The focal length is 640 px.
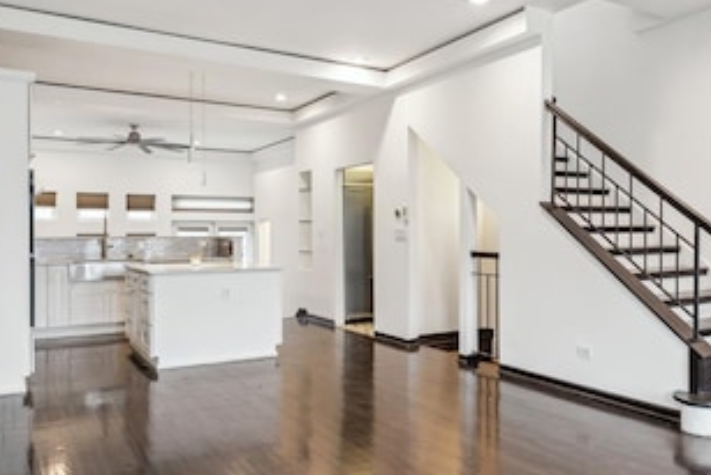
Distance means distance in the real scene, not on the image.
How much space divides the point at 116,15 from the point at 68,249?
4.58 metres

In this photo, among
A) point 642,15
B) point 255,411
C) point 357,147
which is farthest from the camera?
point 357,147

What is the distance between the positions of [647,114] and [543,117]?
1.22 metres

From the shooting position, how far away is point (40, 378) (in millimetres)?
6055

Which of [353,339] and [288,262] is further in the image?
[288,262]

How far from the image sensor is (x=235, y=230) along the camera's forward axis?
13.2 metres

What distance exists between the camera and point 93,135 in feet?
37.4

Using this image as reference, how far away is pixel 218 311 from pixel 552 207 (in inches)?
135

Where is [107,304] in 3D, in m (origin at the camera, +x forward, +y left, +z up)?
(8.80, 3.24, -0.90)

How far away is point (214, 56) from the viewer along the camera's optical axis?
6563 mm

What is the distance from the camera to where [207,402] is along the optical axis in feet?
16.6

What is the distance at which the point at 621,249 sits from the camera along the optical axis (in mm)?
5161

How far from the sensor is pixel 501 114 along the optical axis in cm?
592

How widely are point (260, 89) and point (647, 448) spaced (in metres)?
6.17

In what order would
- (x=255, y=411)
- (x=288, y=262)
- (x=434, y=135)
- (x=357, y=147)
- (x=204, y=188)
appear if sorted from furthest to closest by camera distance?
(x=204, y=188) → (x=288, y=262) → (x=357, y=147) → (x=434, y=135) → (x=255, y=411)

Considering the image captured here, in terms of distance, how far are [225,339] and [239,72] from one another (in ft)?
9.62

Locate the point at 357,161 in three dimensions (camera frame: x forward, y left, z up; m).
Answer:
(8.32, -0.06, 0.98)

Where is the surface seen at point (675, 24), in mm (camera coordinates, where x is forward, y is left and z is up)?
(5613, -2924, 1938)

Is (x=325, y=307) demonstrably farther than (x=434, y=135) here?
Yes

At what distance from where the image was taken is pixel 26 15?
5768 mm

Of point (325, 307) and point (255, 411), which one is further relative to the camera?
point (325, 307)

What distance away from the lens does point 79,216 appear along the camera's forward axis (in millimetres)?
11849

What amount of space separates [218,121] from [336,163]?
88.1 inches
